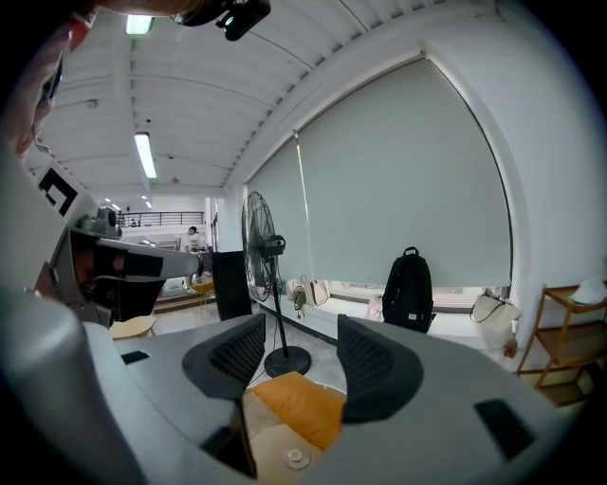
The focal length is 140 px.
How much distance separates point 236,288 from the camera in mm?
1462

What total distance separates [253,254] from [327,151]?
3.874ft

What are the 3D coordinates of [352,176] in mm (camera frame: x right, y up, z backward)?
(407, 568, -1098)

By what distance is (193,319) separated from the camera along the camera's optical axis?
1.75m

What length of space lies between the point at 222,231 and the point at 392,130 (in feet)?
12.92

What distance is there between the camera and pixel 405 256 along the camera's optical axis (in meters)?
0.79

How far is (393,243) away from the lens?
3.006 feet

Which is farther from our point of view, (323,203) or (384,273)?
(323,203)

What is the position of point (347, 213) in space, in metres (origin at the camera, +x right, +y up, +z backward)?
(0.372, 0.262, -1.169)

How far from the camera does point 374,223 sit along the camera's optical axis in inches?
39.69

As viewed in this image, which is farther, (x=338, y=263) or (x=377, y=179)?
(x=338, y=263)

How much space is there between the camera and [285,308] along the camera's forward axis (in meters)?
1.62

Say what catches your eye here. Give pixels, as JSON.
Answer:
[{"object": "small container", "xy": [295, 458]}]

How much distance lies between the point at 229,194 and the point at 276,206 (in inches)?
71.37

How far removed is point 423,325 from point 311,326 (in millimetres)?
1015

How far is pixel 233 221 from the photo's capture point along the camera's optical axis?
2832 millimetres

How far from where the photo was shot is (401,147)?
78.3cm

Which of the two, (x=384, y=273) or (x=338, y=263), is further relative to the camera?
(x=338, y=263)
